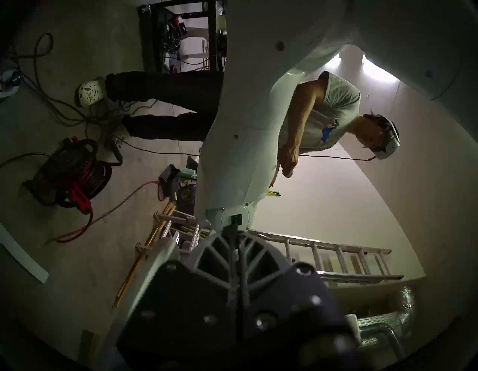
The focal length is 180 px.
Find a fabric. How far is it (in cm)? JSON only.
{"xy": [329, 119], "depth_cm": 97.7}
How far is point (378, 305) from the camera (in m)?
1.961
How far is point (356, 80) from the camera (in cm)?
345.3
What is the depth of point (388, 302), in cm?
179.9
